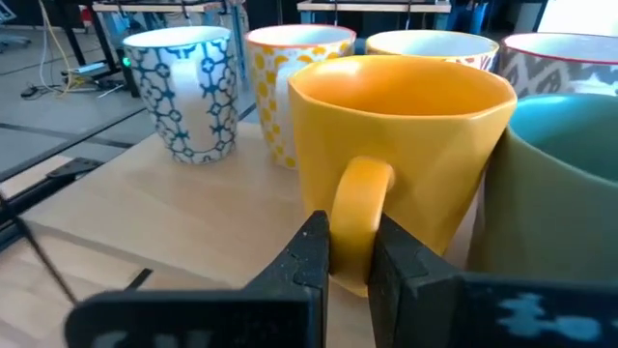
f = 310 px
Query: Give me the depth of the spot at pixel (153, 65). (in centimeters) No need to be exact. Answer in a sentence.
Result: In this image, the depth of the spot at pixel (153, 65) is roughly 23 centimeters.
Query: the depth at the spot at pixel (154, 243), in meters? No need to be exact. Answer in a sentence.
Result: The z-distance from the camera to the spot at pixel (154, 243) is 0.21 meters.
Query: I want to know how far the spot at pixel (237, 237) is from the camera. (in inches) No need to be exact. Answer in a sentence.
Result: From the viewpoint of this photo, the spot at pixel (237, 237) is 8 inches away.
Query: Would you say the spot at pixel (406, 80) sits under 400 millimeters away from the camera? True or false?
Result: True
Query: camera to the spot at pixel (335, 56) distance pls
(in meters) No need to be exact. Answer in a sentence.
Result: The camera sees the spot at pixel (335, 56) at a depth of 0.22 meters.
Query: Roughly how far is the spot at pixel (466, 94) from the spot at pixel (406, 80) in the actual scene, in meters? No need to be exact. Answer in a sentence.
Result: The vector from the spot at pixel (466, 94) to the spot at pixel (406, 80) has a length of 0.03 meters.
